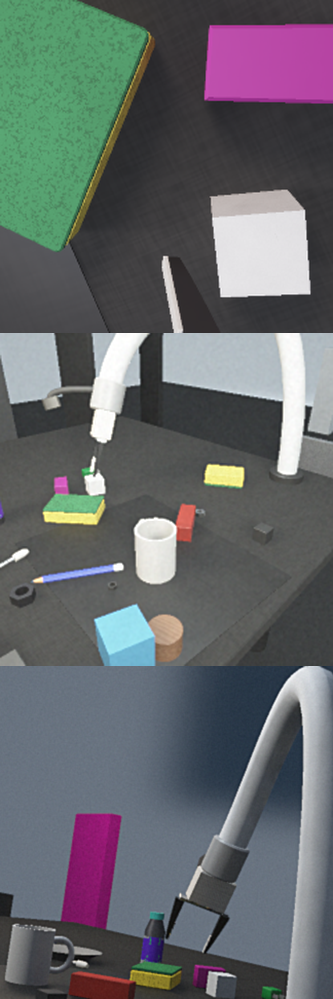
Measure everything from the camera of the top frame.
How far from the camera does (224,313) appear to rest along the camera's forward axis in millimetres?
230

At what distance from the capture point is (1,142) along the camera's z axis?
7.47 inches

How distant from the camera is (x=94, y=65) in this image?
180 mm

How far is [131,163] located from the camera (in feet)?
0.720

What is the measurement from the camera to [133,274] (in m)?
0.230

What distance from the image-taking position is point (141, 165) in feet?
0.719

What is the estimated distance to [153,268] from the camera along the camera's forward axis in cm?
22.9

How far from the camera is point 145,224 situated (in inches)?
8.85
